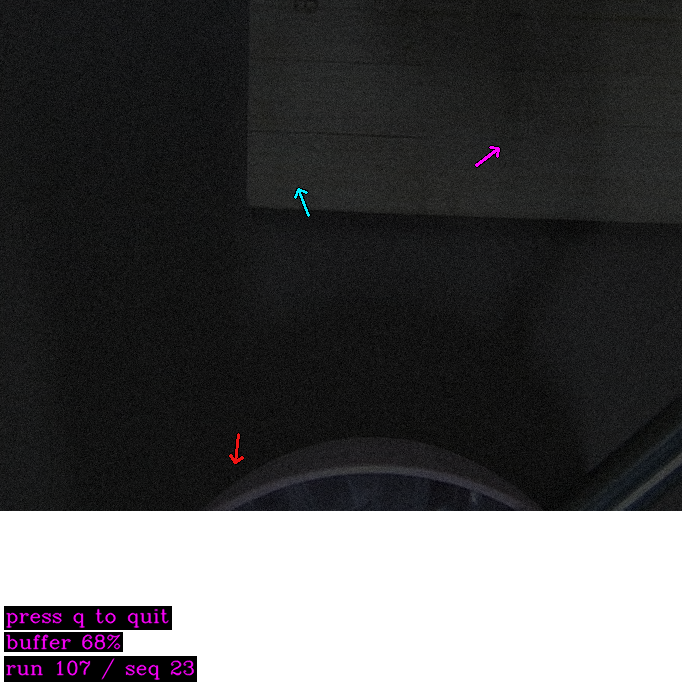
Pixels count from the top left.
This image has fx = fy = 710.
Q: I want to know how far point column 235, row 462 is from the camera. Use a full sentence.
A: Point column 235, row 462 has a depth from the camera of 351 mm.
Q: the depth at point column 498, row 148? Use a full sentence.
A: Point column 498, row 148 is at a depth of 310 mm.
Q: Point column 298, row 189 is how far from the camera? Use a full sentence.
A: From the viewpoint of this photo, point column 298, row 189 is 315 mm away.
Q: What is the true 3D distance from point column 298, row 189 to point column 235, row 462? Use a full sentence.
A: As the crow flies, point column 298, row 189 to point column 235, row 462 is 140 mm.
